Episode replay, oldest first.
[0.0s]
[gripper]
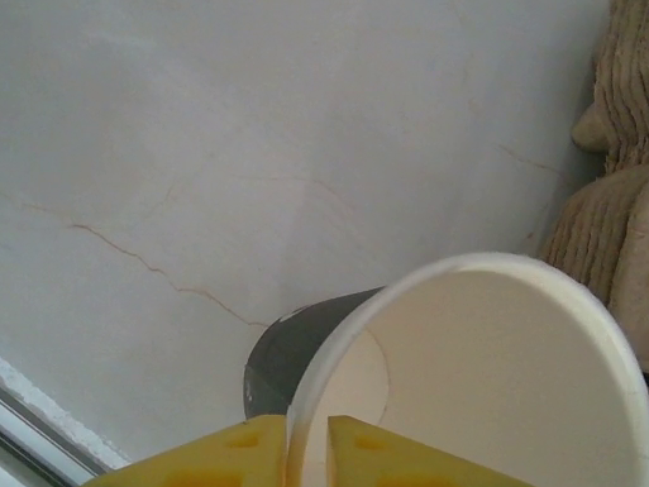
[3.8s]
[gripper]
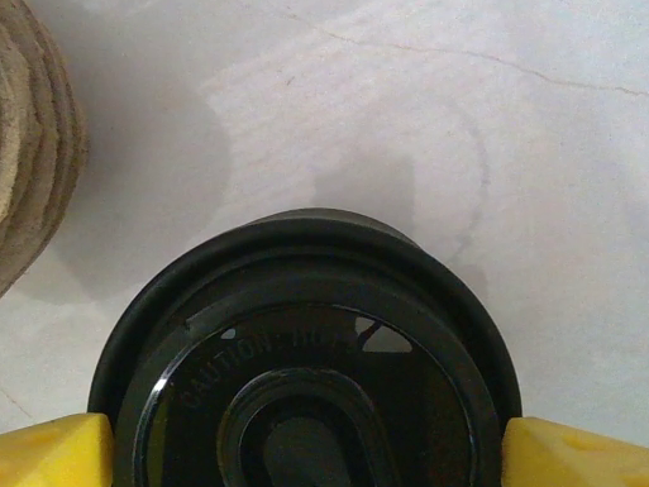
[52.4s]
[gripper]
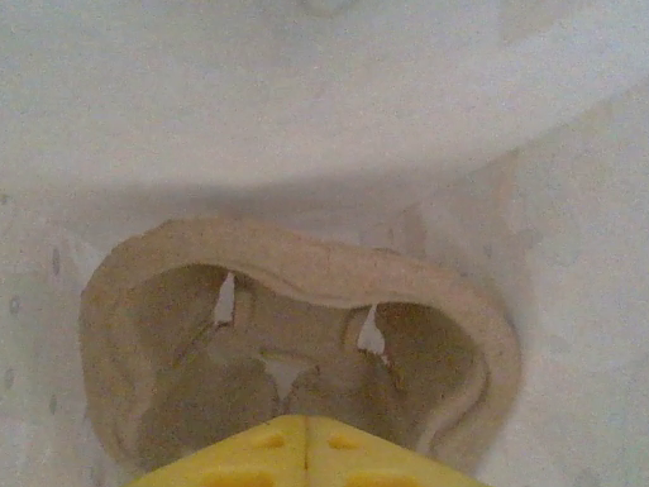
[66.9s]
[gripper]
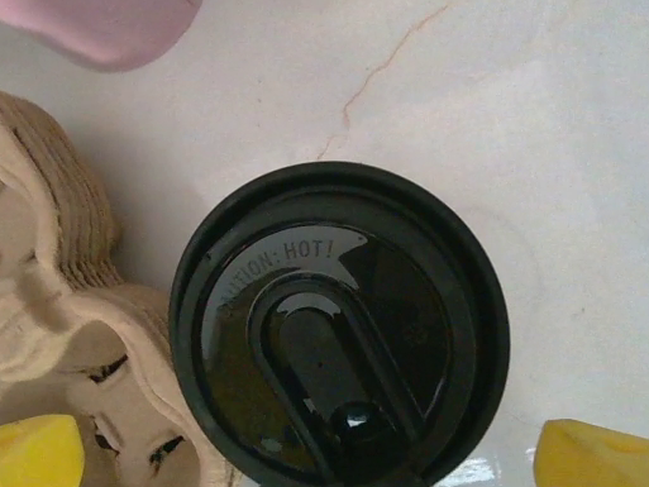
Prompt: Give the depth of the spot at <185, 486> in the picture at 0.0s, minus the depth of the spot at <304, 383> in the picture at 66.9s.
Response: -0.044m

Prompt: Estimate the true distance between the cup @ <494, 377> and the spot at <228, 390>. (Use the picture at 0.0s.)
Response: 0.106m

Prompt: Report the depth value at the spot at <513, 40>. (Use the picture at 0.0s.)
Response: 0.247m

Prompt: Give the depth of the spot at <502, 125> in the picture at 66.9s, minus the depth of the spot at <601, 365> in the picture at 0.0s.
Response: 0.106m

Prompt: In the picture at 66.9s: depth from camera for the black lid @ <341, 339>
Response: 0.111m

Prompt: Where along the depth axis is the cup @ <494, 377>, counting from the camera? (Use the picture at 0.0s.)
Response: 0.139m

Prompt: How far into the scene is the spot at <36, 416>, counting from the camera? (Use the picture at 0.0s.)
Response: 0.179m

